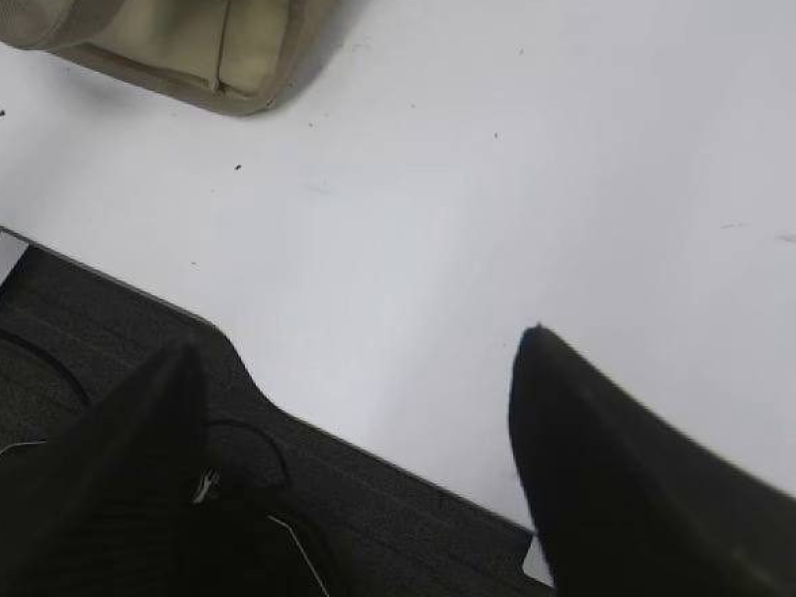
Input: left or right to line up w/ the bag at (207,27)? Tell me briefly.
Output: My answer: left.
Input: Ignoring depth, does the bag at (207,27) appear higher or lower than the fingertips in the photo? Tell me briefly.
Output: In the photo, the bag at (207,27) appears higher than the fingertips.
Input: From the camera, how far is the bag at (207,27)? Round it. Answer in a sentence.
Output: It's roughly 33cm from the lens.
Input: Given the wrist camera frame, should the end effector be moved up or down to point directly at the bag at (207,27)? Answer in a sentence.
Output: That's a move up.
